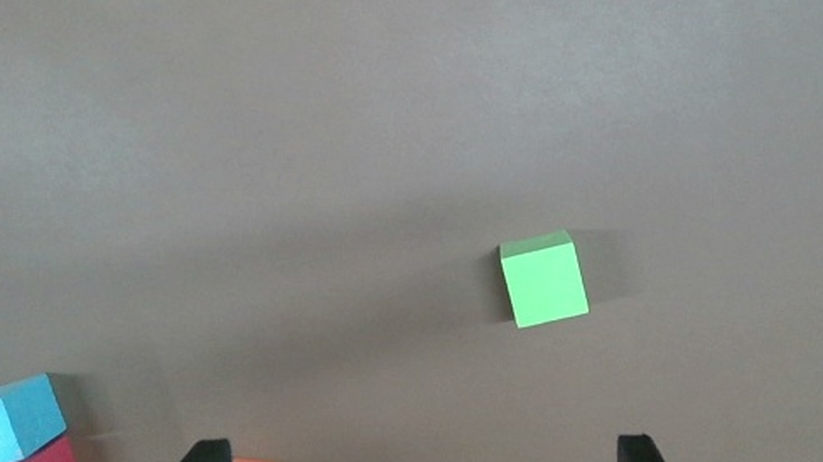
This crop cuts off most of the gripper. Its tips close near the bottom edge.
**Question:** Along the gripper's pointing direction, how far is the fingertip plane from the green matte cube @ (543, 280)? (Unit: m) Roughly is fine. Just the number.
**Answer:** 0.37

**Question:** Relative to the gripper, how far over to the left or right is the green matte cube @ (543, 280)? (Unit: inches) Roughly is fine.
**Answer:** 3 right

